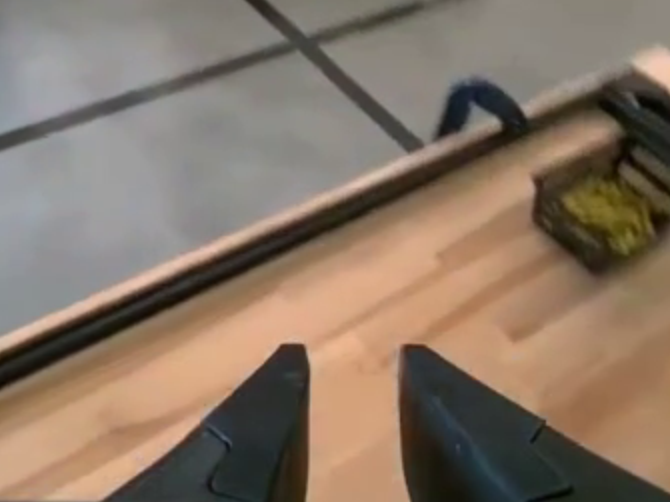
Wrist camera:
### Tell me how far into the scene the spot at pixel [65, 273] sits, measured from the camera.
61.9 in

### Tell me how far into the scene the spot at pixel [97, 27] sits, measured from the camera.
89.5 in

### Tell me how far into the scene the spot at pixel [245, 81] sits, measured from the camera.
85.0 in

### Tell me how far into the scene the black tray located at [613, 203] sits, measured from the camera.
26.2 in

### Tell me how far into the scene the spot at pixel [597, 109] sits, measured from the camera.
31.0 in

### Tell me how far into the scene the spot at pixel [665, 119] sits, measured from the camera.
30.7 in

